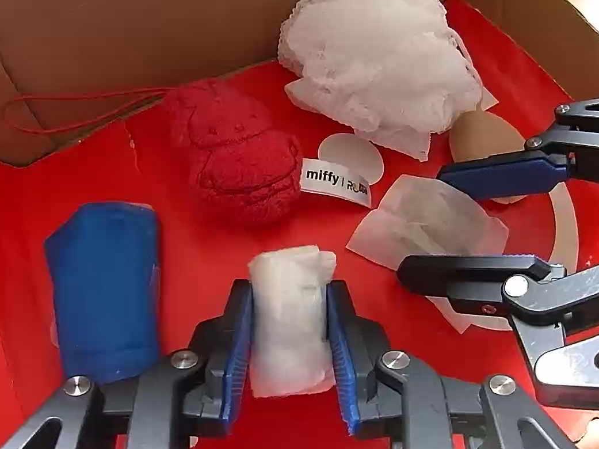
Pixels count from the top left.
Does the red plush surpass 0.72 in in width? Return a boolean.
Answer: true
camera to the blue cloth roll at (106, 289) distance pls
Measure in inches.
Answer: It's about 4.5 in away.
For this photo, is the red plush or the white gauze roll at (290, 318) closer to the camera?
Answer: Going with the white gauze roll.
